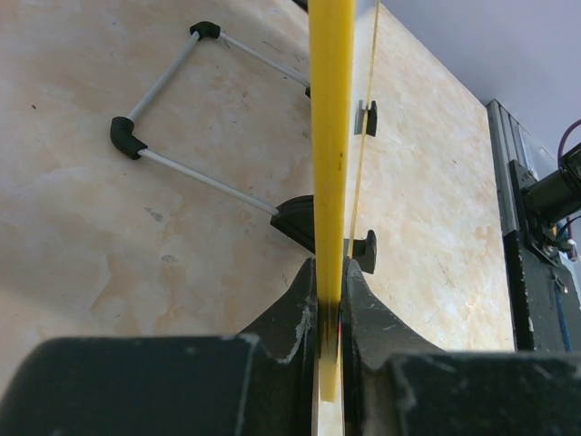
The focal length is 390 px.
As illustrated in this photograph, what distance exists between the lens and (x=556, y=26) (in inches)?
25.38

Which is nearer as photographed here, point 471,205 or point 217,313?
point 217,313

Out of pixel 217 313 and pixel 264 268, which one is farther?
pixel 264 268

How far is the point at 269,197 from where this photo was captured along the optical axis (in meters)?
0.265

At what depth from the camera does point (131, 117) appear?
0.767 ft

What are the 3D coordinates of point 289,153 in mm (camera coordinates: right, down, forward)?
(0, -49, 301)

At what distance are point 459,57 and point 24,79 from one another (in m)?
0.735

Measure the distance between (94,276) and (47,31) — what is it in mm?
151

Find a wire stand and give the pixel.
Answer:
[162, 78]

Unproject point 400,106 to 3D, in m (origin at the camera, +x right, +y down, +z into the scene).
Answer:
(0.136, -0.136, 0.469)

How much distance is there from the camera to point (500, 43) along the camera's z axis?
0.691 m

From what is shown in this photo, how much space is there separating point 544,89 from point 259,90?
67.2cm

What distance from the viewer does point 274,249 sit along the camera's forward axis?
0.801 feet

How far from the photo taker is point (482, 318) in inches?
13.15

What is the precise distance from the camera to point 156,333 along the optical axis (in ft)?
0.599

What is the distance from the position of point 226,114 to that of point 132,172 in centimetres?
9.0

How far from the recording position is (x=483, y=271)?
0.379 m

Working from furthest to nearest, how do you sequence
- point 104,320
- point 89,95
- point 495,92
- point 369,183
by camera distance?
point 495,92, point 369,183, point 89,95, point 104,320
